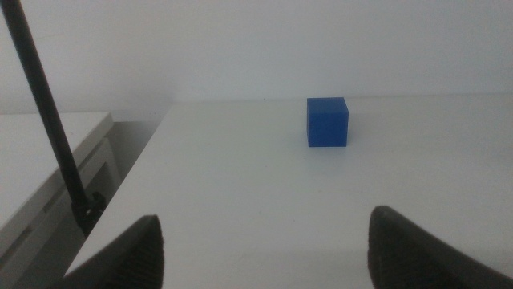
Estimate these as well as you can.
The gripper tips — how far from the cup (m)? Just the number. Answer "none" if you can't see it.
none

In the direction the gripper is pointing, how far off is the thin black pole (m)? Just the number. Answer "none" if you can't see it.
0.294

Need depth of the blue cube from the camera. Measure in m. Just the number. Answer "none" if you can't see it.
0.455

